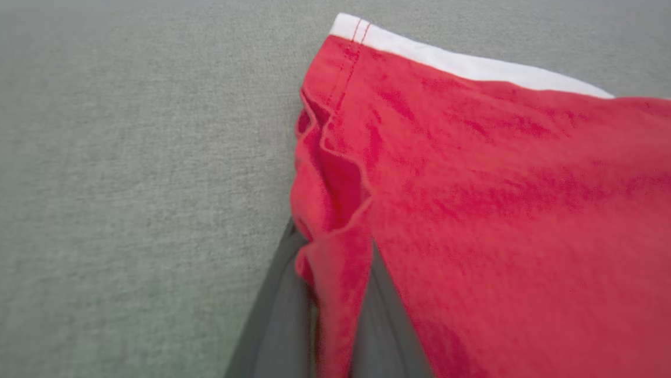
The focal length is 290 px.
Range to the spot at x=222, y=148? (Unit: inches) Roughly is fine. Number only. 5
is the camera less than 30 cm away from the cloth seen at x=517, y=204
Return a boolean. true
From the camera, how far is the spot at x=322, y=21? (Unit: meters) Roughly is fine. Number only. 0.17
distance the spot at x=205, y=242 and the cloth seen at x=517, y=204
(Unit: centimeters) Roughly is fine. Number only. 12
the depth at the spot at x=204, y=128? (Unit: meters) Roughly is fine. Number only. 0.13
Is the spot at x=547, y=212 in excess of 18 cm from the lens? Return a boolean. false
